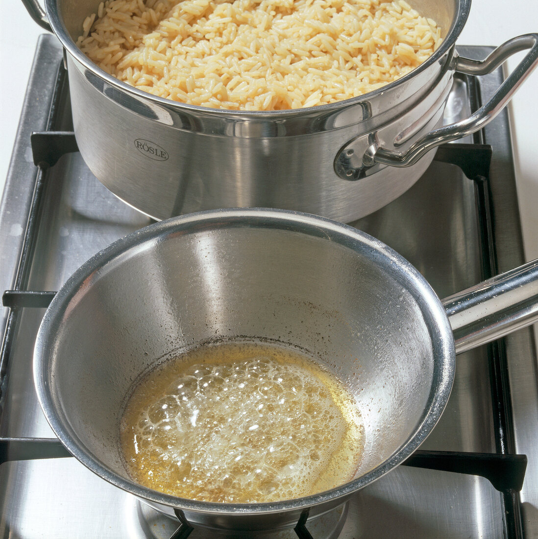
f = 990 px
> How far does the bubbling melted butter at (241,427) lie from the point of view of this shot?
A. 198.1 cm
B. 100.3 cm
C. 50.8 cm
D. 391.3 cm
C
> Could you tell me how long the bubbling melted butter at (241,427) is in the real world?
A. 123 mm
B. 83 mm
A
